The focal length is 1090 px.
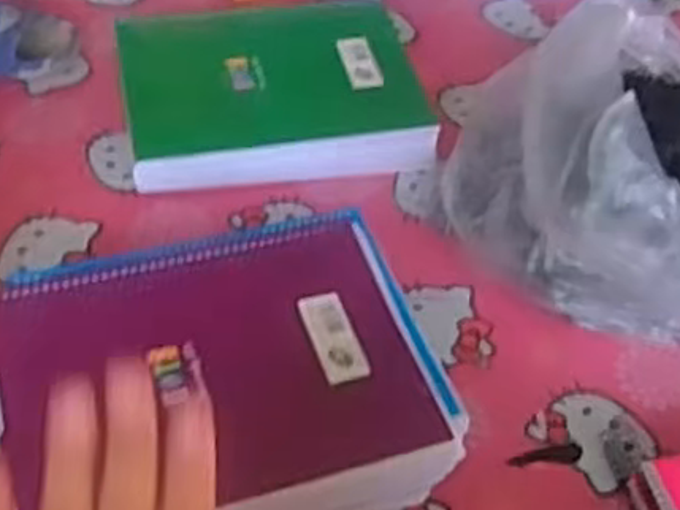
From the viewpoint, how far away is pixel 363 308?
0.74 metres

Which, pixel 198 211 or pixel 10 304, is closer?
pixel 10 304

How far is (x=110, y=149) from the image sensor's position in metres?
0.96

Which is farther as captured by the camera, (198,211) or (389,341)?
(198,211)

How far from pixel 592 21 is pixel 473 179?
0.16 meters

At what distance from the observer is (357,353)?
713mm

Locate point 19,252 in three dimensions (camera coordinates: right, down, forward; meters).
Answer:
(-0.249, -0.002, 0.873)

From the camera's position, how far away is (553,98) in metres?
0.79

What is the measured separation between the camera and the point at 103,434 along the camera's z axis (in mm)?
386

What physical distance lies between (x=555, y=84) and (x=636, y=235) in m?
0.13

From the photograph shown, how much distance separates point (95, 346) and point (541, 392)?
0.32 meters

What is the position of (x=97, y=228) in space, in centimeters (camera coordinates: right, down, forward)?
(-19.4, -2.2, 89.4)

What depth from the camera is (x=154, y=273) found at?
2.521 ft

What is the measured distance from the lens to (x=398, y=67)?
98.5 cm

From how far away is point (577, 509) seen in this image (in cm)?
72.0

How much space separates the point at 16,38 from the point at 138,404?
71.5 cm

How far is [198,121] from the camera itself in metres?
0.94

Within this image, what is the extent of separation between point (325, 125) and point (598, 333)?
0.969 feet

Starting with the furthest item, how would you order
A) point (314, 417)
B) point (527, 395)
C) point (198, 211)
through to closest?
point (198, 211) > point (527, 395) > point (314, 417)

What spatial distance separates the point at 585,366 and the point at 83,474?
1.651ft

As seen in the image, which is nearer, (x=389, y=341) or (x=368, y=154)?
(x=389, y=341)

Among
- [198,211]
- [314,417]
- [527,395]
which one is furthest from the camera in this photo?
[198,211]

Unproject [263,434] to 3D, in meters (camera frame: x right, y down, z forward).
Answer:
(-0.045, 0.109, 0.671)
